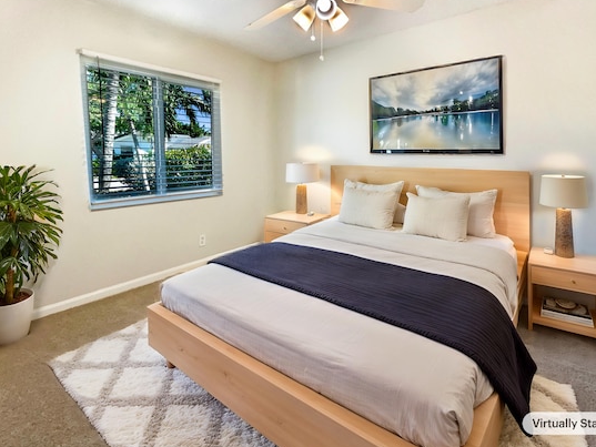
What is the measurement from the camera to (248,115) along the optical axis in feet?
14.3

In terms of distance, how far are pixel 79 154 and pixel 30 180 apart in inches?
16.0

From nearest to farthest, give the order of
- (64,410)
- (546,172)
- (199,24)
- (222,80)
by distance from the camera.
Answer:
1. (64,410)
2. (546,172)
3. (199,24)
4. (222,80)

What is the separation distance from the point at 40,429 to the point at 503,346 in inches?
84.1

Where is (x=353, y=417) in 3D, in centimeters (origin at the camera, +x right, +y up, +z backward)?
(19, -68, -125)

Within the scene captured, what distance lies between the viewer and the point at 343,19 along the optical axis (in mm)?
2422

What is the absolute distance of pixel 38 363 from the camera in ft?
7.20

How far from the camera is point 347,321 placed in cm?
153

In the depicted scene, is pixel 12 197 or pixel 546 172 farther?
pixel 546 172

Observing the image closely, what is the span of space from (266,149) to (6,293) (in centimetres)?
309

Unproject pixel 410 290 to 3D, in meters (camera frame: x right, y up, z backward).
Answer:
(0.55, -0.33, -1.78)

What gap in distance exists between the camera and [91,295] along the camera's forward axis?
10.1ft

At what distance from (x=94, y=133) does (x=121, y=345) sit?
1775mm

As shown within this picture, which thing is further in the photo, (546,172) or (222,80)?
(222,80)

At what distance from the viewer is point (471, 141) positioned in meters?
3.14

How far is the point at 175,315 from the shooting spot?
2.00 meters

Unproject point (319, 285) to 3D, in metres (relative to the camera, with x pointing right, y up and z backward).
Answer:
(0.11, -0.32, -1.86)

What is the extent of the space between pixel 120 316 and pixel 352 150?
108 inches

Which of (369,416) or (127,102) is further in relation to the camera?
(127,102)

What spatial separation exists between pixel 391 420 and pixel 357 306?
1.70 ft

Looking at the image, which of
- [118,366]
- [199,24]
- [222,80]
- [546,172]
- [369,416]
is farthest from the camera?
[222,80]

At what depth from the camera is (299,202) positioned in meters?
4.15

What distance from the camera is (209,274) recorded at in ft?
6.94
